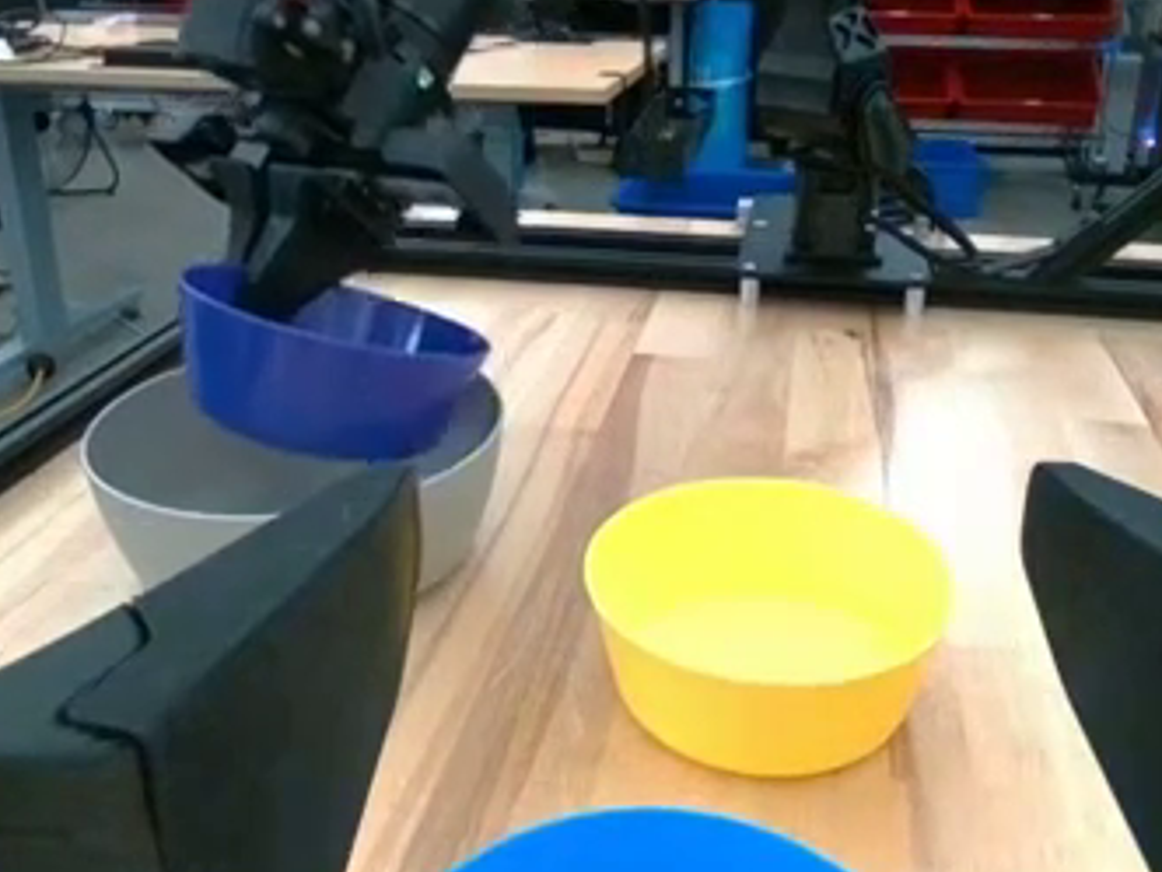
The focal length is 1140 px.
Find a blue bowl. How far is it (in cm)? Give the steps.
Position in the image: (334, 386)
Edge pixels: (182, 344), (460, 396)
Size in the image = sqrt((460 - 182)^2 + (396 - 344)^2) = 283 px
True size ≈ 10.0 cm
Distance = focal length * true size / size in the image = 1140 * 10.0 / 283 = 40.3 cm
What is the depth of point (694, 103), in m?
2.816
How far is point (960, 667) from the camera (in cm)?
39.4
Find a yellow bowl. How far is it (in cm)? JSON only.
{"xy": [771, 593], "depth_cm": 41.7}
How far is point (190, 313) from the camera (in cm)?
40.5
